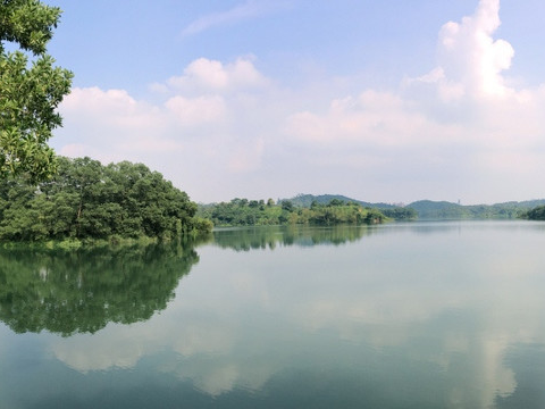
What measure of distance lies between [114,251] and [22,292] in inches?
910

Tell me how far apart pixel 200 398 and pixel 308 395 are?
6.86 ft

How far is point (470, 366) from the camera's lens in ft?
39.0

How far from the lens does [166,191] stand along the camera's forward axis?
70.6 m

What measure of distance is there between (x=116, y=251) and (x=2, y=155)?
38.0 m

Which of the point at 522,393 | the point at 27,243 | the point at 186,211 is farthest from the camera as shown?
the point at 186,211

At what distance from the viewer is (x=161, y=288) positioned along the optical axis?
27.3 meters

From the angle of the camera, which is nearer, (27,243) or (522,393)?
(522,393)

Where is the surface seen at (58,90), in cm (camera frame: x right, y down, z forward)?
(-551, -304, 1546)

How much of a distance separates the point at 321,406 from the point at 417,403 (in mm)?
1805

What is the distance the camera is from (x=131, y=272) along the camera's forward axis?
34575 mm

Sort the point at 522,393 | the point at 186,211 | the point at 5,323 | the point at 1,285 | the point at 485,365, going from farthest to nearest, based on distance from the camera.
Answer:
the point at 186,211 > the point at 1,285 > the point at 5,323 > the point at 485,365 > the point at 522,393

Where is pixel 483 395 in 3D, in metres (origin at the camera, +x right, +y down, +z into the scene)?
(4.15, 3.76, 9.93)

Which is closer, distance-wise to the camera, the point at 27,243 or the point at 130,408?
the point at 130,408

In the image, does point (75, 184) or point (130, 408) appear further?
point (75, 184)

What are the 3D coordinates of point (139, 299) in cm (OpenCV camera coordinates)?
(-539, 401, 2394)

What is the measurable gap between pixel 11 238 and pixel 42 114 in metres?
47.4

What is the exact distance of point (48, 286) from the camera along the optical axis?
94.6 feet

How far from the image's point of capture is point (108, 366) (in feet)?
44.2

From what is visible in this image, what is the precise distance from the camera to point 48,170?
14.2 metres

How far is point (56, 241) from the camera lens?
190ft

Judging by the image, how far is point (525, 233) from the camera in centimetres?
7436

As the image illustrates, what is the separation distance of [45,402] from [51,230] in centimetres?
5001
